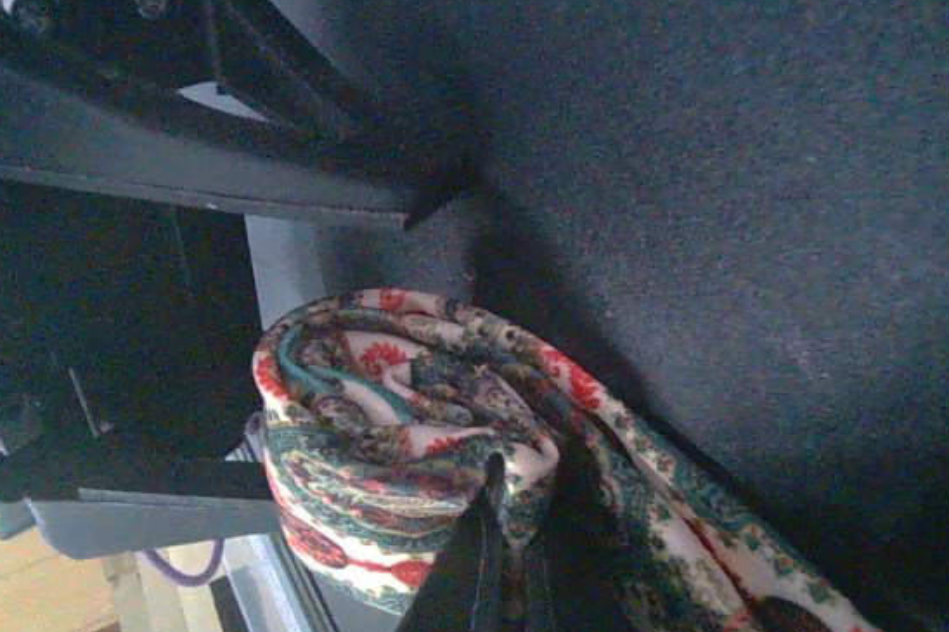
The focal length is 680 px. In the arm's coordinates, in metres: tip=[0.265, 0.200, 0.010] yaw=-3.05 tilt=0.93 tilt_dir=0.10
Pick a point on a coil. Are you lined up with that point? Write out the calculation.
Coil: pixel (399, 432)
Spot straight below the gripper: (567, 518)
Gap right in the image ~ -0.008 m
Gap up in the image ~ 0.021 m
Image right, in the arm's axes = (cos(yaw), sin(yaw)) = (cos(-3.05), sin(-3.05)) = (-0.996, -0.091)
Image up, in the arm's axes = (-sin(yaw), cos(yaw)) = (0.091, -0.996)
Move = gap right * image right + gap up * image up = -0.008 * (-0.996, -0.091) + 0.021 * (0.091, -0.996) = (0.010, -0.020) m
Target = tip + move = (0.265, 0.200) + (0.010, -0.020) = (0.275, 0.180) m
Length of the move = sqrt(0.010**2 + (-0.020)**2) = 0.022 m
Lined up (within 0.02 m)? 0.022 >= 0.02, so no
